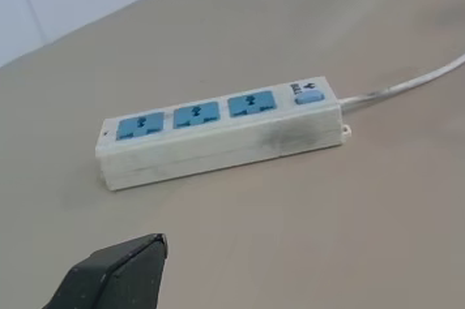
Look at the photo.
The estimated length of the power strip seen at x=281, y=120 is 165 mm.
